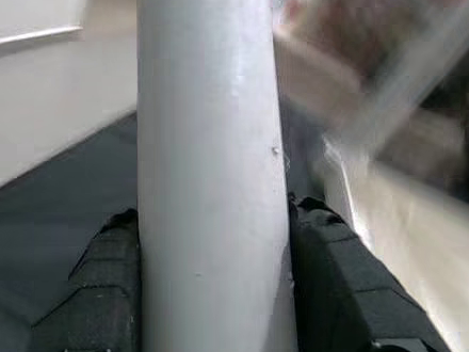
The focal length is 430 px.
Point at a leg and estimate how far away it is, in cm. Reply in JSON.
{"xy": [212, 206], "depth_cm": 7.8}
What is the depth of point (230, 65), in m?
0.085
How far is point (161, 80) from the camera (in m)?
0.087
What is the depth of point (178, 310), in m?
0.075
